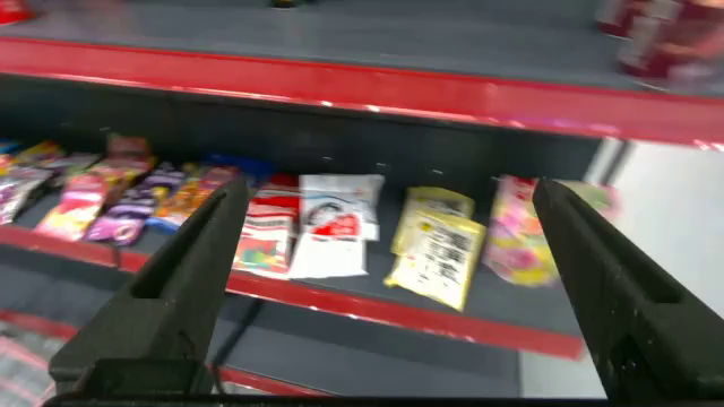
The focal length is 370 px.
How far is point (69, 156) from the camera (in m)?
0.968
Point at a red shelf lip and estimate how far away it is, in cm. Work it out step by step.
Position in the image: (567, 109)
Endpoints: (360, 110), (364, 66)
Apparent span = sqrt((364 - 360)^2 + (110 - 66)^2) = 44 px
Actual span: about 4.1 cm
Distance = focal length * actual span / apparent span = 370 * 4.1 / 44 = 34.5 cm
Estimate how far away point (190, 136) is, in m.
0.890
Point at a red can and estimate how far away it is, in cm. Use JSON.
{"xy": [670, 54], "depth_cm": 30.1}
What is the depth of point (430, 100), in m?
0.347
